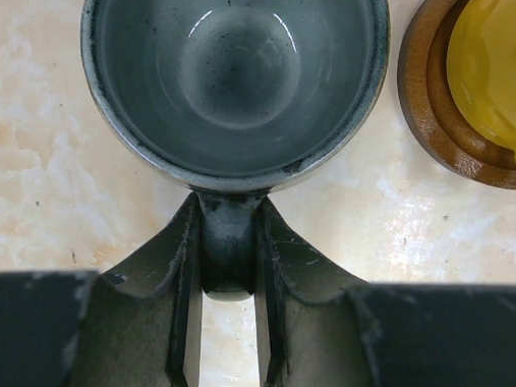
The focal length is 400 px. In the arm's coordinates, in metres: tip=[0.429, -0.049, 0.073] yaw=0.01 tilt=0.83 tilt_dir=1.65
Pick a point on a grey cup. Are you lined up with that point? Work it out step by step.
Grey cup: pixel (232, 40)
Going straight down, the gripper lands at: (230, 204)
Offset right in the picture ≈ 0.002 m
Offset up in the picture ≈ 0.058 m
Picture right, in the arm's axes = (cos(yaw), sin(yaw)) = (cos(0.01), sin(0.01)) = (1.000, 0.010)
Picture up, in the arm's axes = (-sin(yaw), cos(yaw)) = (-0.010, 1.000)
Move = offset right × picture right + offset up × picture up = 0.002 × (1.000, 0.010) + 0.058 × (-0.010, 1.000) = (0.001, 0.058) m
Target = tip + move = (0.429, -0.049) + (0.001, 0.058) = (0.430, 0.009) m
Distance to move = √(0.001² + 0.058²) = 0.058 m
Lined up (within 0.02 m)? 0.058 ≥ 0.02, so no
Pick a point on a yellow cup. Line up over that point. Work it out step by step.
Yellow cup: pixel (509, 60)
Going straight down, the gripper lands at: (230, 204)
Offset right in the picture ≈ 0.093 m
Offset up in the picture ≈ 0.050 m
Picture right, in the arm's axes = (cos(yaw), sin(yaw)) = (cos(0.01), sin(0.01)) = (1.000, 0.010)
Picture up, in the arm's axes = (-sin(yaw), cos(yaw)) = (-0.010, 1.000)
Move = offset right × picture right + offset up × picture up = 0.093 × (1.000, 0.010) + 0.050 × (-0.010, 1.000) = (0.092, 0.051) m
Target = tip + move = (0.429, -0.049) + (0.092, 0.051) = (0.521, 0.002) m
Distance to move = √(0.092² + 0.051²) = 0.105 m
Already lined up (within 0.02 m)? 0.105 ≥ 0.02, so no
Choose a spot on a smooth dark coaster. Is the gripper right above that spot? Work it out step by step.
Smooth dark coaster: pixel (426, 113)
Going straight down, the gripper lands at: (230, 204)
Offset right in the picture ≈ 0.086 m
Offset up in the picture ≈ 0.036 m
Picture right, in the arm's axes = (cos(yaw), sin(yaw)) = (cos(0.01), sin(0.01)) = (1.000, 0.010)
Picture up, in the arm's axes = (-sin(yaw), cos(yaw)) = (-0.010, 1.000)
Move = offset right × picture right + offset up × picture up = 0.086 × (1.000, 0.010) + 0.036 × (-0.010, 1.000) = (0.086, 0.037) m
Target = tip + move = (0.429, -0.049) + (0.086, 0.037) = (0.515, -0.012) m
Distance to move = √(0.086² + 0.037²) = 0.094 m
Lined up (within 0.02 m)? 0.094 ≥ 0.02, so no
